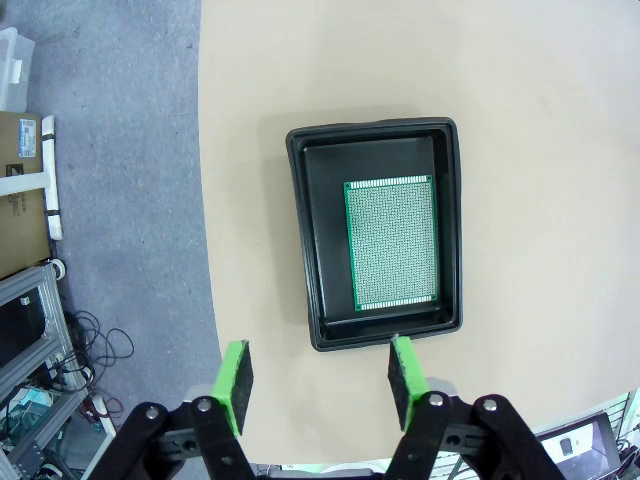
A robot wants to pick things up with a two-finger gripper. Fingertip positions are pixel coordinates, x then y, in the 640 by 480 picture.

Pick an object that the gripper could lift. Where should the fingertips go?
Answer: [[287, 252], [334, 251]]

